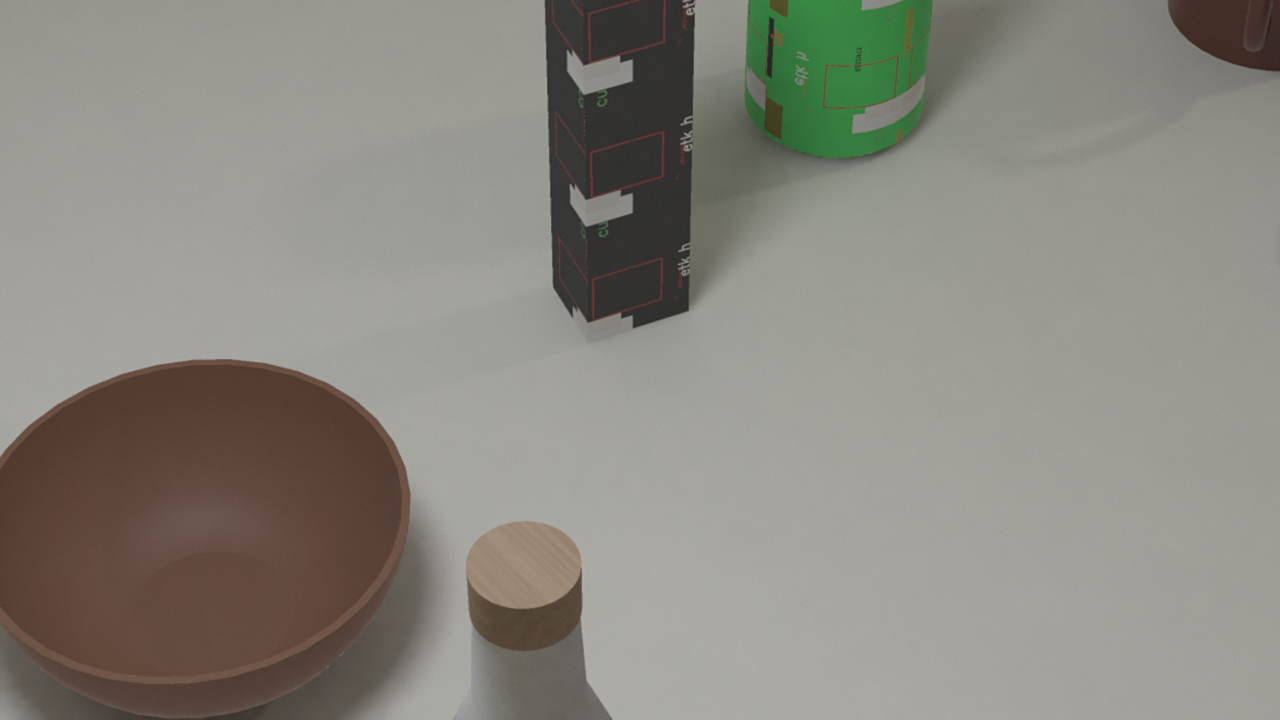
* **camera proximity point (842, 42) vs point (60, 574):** point (60, 574)
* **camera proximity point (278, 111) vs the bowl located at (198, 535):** bowl located at (198, 535)
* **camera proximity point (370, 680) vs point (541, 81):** point (370, 680)
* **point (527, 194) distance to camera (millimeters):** 1130
